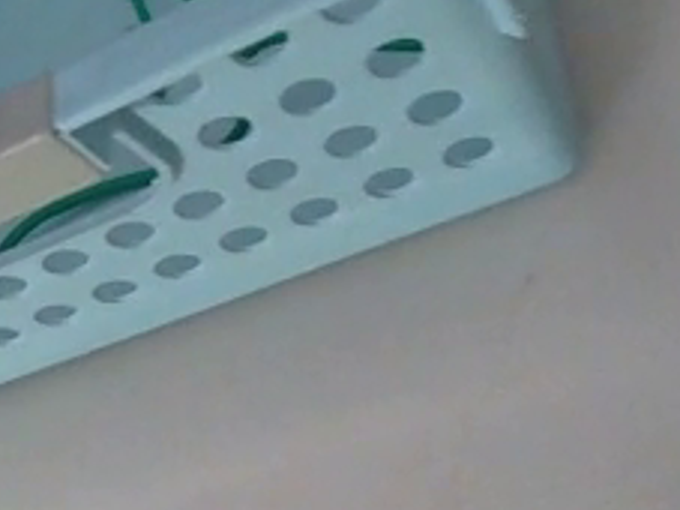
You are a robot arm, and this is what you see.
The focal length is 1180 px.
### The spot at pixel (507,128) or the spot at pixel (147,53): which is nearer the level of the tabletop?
The spot at pixel (507,128)

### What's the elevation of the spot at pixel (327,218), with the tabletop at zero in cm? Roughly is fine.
2 cm

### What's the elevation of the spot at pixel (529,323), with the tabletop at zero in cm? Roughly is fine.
0 cm

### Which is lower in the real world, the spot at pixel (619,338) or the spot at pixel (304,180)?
The spot at pixel (619,338)

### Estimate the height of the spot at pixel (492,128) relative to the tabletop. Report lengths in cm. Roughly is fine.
3 cm

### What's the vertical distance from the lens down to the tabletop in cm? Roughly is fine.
19 cm

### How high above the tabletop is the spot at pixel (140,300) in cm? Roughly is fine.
2 cm

